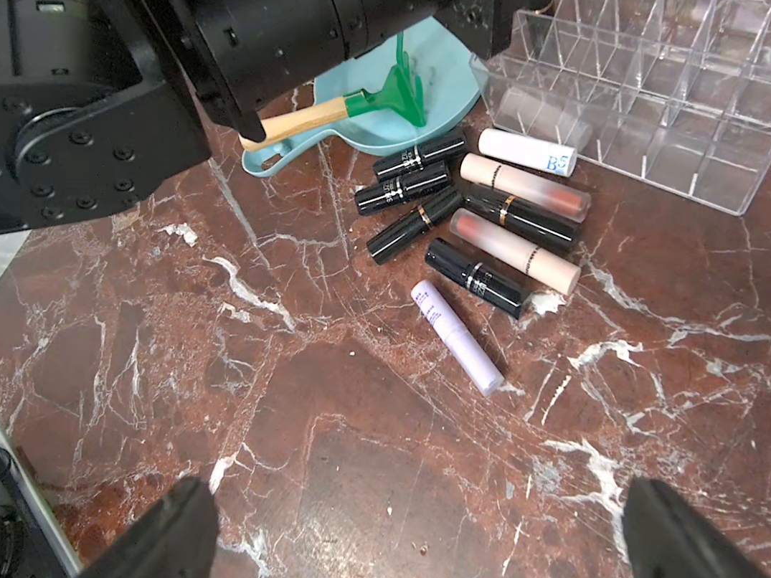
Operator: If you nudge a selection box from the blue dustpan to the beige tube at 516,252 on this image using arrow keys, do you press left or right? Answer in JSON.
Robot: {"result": "right"}
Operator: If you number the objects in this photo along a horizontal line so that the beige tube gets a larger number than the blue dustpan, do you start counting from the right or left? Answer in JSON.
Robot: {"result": "left"}
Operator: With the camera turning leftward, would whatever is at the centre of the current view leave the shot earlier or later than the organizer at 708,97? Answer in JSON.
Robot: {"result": "later"}
